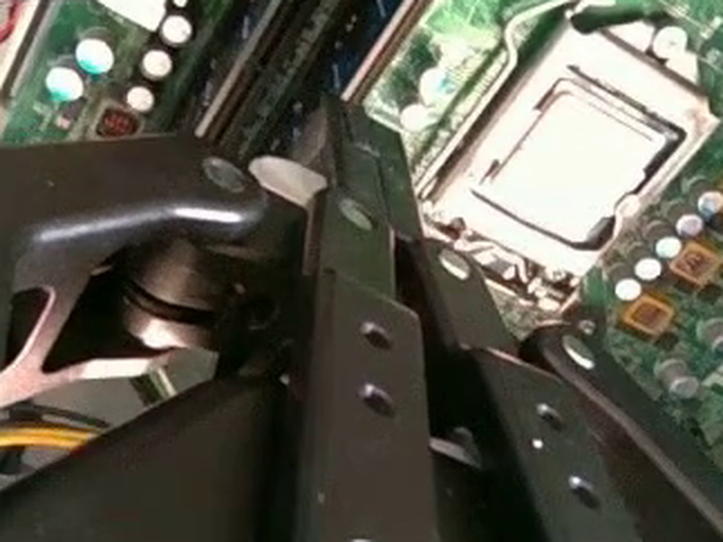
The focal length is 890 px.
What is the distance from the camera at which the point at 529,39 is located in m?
0.195

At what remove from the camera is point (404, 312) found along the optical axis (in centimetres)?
10.5

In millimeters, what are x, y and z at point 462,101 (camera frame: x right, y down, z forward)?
(23, -38, 202)

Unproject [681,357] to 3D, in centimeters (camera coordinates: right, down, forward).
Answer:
(8.7, 2.3, 25.2)

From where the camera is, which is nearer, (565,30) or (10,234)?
(10,234)

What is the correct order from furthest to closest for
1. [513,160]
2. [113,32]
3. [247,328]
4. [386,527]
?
[513,160] → [113,32] → [247,328] → [386,527]

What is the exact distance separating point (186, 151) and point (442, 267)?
0.131 ft

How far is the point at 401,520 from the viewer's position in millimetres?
76

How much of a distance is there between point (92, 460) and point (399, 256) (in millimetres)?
66

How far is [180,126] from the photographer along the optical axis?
0.613 ft

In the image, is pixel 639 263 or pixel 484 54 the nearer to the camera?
pixel 484 54

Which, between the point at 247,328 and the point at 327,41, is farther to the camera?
the point at 327,41

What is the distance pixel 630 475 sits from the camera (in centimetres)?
11.3

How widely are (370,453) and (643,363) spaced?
7.40 inches

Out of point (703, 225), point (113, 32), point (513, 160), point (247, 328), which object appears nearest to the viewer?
point (247, 328)

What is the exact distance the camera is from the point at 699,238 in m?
0.225

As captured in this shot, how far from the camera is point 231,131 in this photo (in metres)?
0.194

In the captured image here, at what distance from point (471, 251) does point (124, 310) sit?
0.119m

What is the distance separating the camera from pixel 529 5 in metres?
0.190

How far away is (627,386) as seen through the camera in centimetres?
12.5

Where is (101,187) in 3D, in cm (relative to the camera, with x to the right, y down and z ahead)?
(-3.0, -1.0, 10.2)

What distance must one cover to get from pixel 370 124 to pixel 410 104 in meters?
0.042

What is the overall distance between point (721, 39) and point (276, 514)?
167 millimetres
